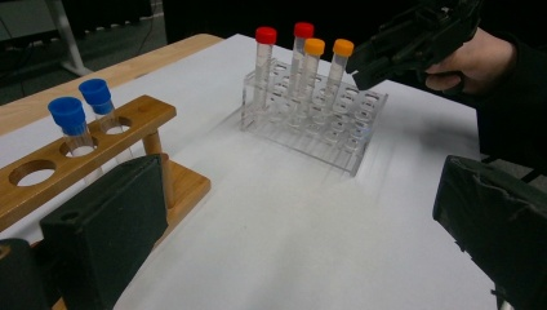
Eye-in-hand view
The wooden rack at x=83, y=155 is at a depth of 0.18 m.
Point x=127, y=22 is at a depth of 2.19 m.
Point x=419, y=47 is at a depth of 0.28 m.
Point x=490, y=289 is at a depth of 0.24 m.
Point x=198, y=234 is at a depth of 0.24 m.
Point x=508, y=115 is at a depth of 0.34 m.
